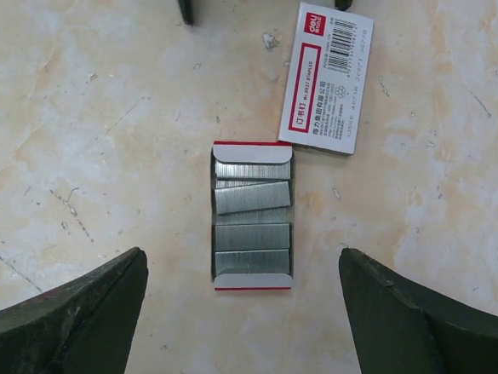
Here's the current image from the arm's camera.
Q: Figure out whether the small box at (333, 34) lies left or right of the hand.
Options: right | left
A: right
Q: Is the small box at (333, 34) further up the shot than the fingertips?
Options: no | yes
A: yes
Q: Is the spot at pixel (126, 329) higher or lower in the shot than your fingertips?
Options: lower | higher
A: lower
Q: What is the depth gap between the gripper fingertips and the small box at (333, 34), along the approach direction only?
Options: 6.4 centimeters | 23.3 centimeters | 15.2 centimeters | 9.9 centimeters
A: 9.9 centimeters
